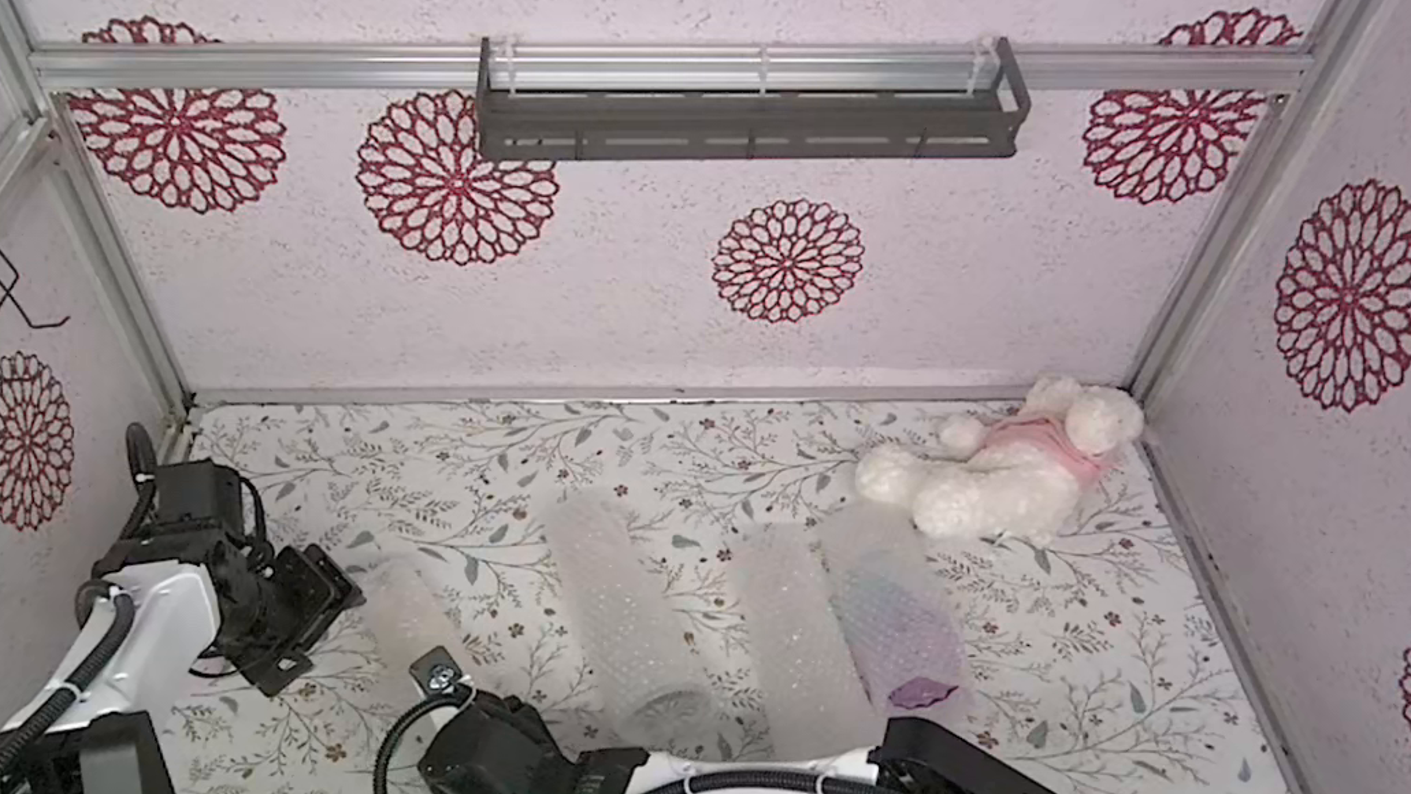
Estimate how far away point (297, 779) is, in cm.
93.2
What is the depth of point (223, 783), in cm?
92.7
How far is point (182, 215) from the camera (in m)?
1.08
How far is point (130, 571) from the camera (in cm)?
63.9
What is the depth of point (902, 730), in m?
0.54
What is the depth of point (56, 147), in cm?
97.5
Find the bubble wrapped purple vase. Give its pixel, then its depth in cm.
(899, 620), 93.0 cm
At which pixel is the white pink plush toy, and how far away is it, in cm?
(1002, 481), 101.0 cm
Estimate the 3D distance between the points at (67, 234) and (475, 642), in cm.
59.5
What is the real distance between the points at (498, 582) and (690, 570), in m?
0.20
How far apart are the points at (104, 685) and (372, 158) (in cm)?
67.9
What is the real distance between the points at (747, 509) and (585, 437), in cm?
21.5
